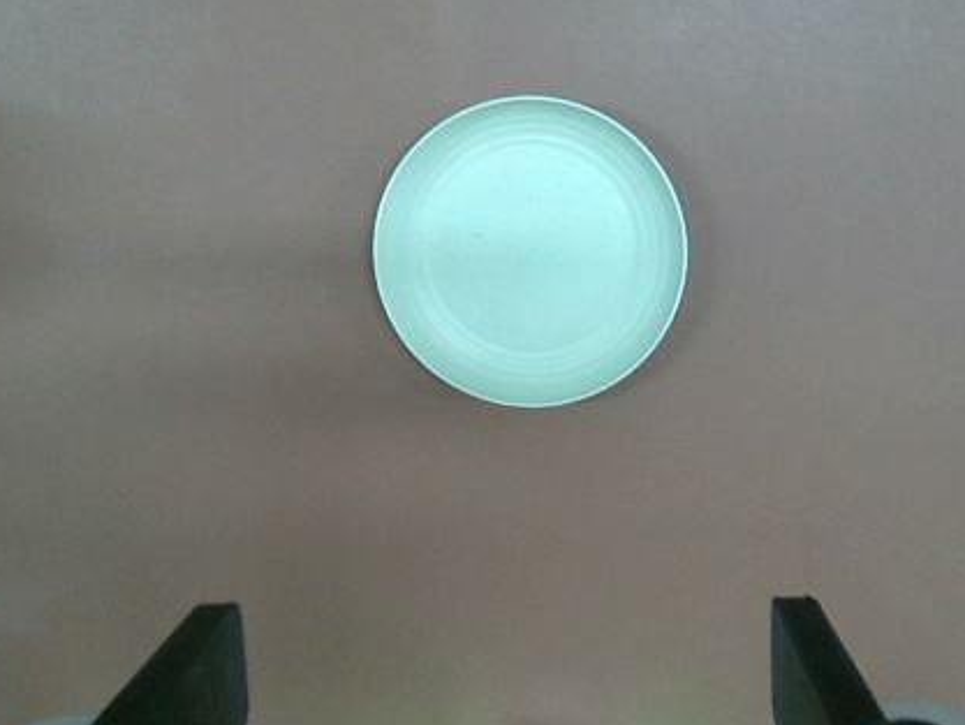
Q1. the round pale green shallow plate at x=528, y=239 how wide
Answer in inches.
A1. 8.8in, roughly.

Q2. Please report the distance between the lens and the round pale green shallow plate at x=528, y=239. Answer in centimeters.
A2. Somewhere near 65.3cm.

